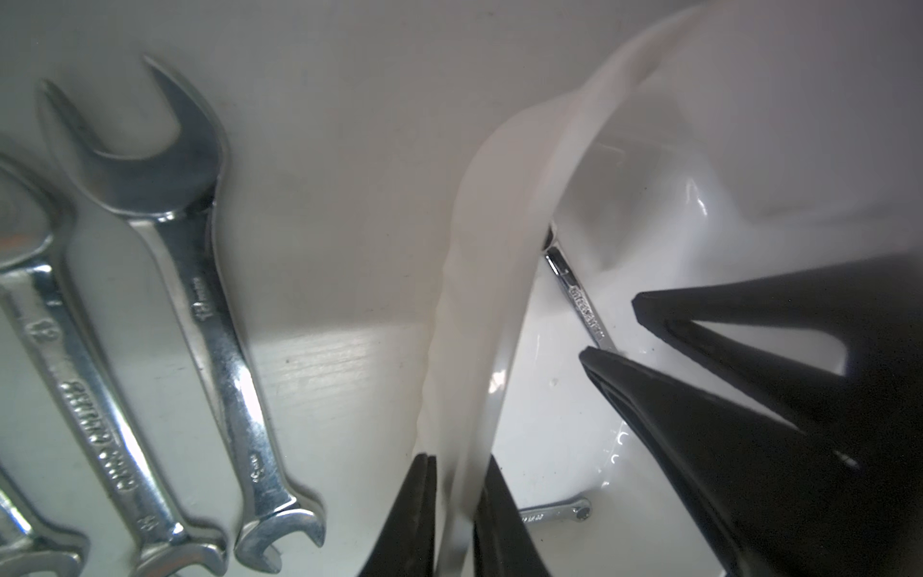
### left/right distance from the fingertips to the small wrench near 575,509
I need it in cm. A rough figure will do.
right: 7 centimeters

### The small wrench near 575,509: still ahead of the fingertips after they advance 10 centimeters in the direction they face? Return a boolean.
false

